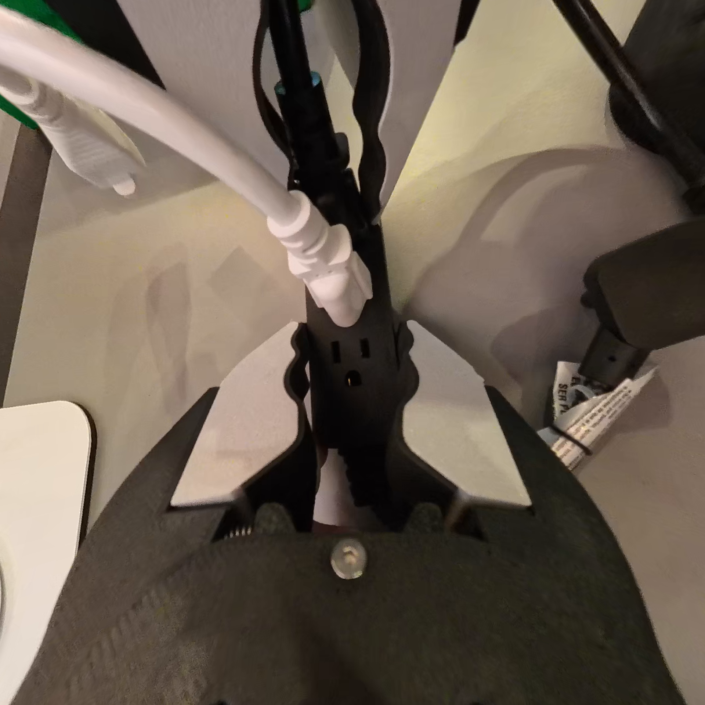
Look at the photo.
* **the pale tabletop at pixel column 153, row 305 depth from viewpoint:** 7.4 inches
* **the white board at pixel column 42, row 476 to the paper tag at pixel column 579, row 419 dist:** 10.9 inches
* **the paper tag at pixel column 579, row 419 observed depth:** 4.1 inches
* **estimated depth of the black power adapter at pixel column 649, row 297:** 3.6 inches
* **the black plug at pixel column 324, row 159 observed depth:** 3.8 inches
